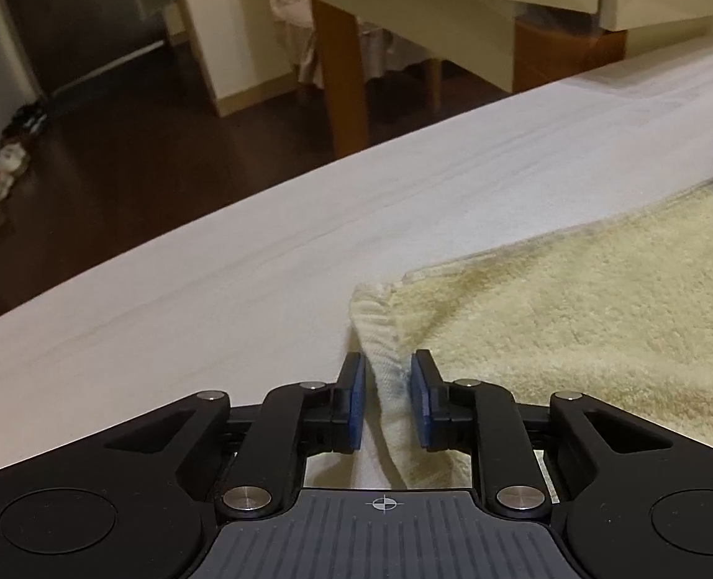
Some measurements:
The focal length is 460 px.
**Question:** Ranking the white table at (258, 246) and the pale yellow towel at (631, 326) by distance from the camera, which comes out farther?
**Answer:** the white table

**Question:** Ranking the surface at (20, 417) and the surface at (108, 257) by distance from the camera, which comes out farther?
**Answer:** the surface at (108, 257)

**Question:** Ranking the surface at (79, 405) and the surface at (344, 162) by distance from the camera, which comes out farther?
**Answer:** the surface at (344, 162)

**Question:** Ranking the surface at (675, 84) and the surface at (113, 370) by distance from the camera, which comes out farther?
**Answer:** the surface at (675, 84)

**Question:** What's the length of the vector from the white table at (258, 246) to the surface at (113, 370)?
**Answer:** 9.7 centimetres

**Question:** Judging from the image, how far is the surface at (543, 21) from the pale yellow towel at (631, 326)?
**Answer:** 30.8 centimetres

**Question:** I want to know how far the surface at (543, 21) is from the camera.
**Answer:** 33.7 centimetres

